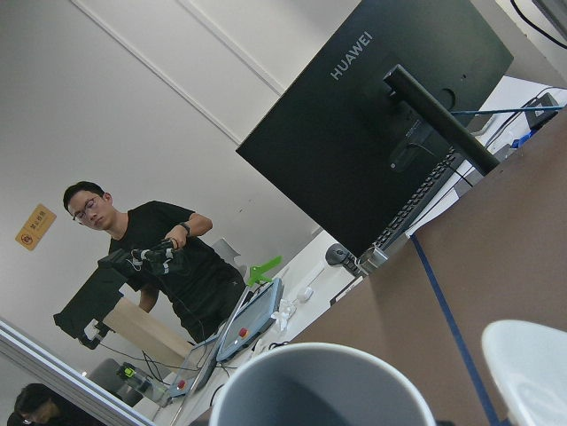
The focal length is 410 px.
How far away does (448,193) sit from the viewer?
3.172 ft

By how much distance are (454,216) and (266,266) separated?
0.911 metres

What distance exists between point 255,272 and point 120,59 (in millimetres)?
1807

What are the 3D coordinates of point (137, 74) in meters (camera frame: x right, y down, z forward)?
(-0.916, -0.852, 2.557)

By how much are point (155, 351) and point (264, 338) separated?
67.9cm

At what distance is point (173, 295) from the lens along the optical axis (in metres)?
2.006

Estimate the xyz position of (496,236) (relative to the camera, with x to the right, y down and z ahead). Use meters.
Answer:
(0.296, 0.035, 0.571)

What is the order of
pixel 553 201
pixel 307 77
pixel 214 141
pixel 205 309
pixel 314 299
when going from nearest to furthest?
pixel 553 201 → pixel 307 77 → pixel 314 299 → pixel 205 309 → pixel 214 141

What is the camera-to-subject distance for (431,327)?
1.817 ft

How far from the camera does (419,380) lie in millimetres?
506

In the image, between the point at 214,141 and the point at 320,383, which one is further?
the point at 214,141

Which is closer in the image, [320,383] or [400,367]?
[320,383]

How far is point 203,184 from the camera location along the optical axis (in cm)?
276.7

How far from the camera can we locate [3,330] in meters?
0.903

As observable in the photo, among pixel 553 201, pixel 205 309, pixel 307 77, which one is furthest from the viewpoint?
pixel 205 309

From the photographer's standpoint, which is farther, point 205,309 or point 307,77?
point 205,309

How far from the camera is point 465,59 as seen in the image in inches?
31.64

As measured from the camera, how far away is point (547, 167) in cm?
58.2

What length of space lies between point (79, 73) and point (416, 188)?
2475 millimetres

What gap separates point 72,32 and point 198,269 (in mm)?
1683

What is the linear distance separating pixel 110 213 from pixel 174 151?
0.822 metres

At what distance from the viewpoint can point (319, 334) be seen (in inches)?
31.07

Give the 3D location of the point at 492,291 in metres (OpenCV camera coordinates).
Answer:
(0.259, 0.100, 0.510)
